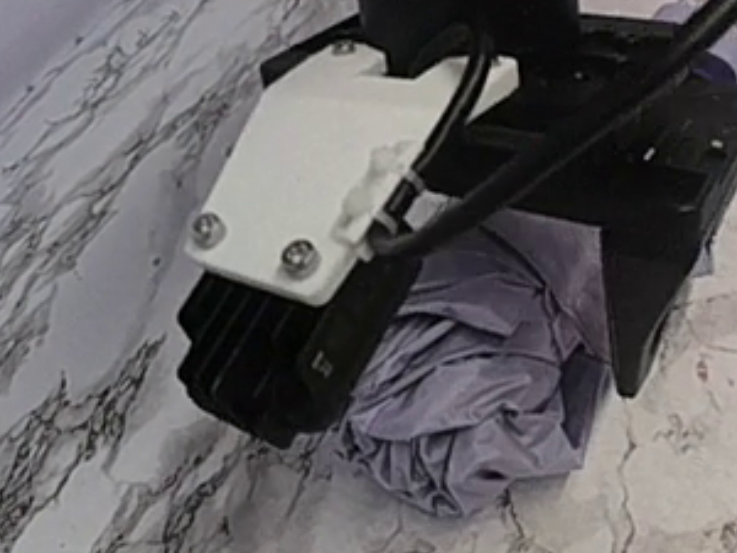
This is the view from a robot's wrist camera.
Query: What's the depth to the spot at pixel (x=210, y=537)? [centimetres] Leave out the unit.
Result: 30.1
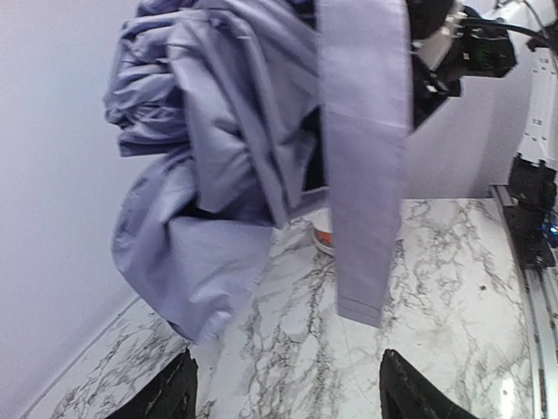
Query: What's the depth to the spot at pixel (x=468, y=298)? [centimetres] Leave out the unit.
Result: 36.1
